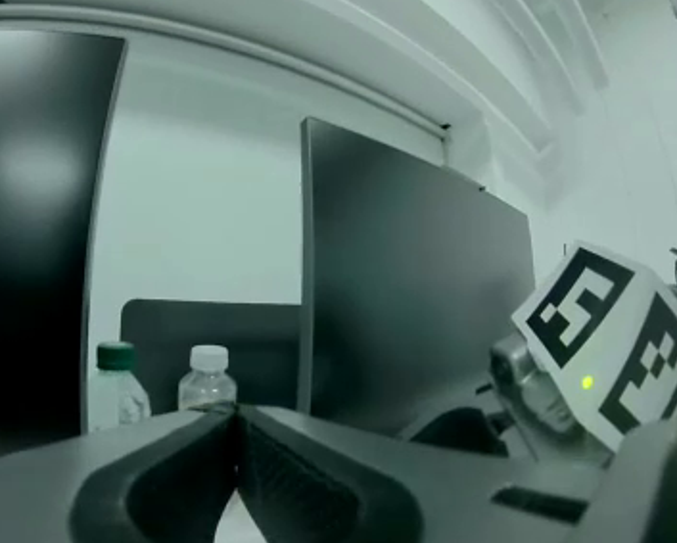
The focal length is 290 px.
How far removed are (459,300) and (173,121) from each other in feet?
2.271

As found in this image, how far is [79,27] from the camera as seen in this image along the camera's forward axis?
1.311 feet

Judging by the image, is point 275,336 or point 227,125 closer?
point 275,336

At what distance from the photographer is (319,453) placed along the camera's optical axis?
0.073 m

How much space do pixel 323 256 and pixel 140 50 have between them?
774mm

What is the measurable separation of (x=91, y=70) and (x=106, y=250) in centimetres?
50.1

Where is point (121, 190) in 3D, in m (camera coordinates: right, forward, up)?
(-0.453, 0.490, 0.182)

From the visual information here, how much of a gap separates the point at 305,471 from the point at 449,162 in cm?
144.9

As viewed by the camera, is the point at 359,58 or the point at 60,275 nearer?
the point at 60,275

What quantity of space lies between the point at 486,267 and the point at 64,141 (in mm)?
475

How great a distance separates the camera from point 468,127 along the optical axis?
1.250 meters

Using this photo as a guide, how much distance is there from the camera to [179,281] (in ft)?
1.867

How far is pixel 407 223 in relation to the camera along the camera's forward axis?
0.310 metres

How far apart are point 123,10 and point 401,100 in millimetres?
1012

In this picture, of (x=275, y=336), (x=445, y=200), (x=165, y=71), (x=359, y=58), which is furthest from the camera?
(x=359, y=58)

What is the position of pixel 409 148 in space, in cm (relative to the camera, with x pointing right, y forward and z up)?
(30.0, 115.9, 48.1)

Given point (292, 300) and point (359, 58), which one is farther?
point (359, 58)

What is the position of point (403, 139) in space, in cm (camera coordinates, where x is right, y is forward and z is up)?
(27.8, 114.1, 51.5)

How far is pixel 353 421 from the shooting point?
9.78 inches

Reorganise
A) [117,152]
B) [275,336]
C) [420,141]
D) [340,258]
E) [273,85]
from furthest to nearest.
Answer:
[420,141]
[273,85]
[117,152]
[275,336]
[340,258]

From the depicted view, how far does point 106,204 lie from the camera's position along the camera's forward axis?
1.532 ft

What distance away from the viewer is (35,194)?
88mm

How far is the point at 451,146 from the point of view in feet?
4.286
